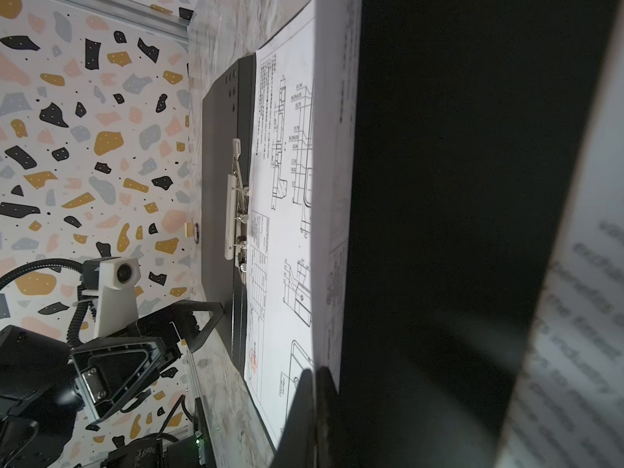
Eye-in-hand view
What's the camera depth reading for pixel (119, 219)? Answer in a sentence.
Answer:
The distance from the camera to pixel (119, 219) is 62.7 centimetres.
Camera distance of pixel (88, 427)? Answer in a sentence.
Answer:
The range from the camera to pixel (88, 427) is 68.0 centimetres.
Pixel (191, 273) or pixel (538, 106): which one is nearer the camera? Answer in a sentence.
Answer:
Comparing how far pixel (191, 273) and pixel (538, 106) are from the camera, the nearer is pixel (538, 106).
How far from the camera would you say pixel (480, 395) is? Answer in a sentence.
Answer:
Pixel (480, 395) appears at a camera distance of 7.8 centimetres.
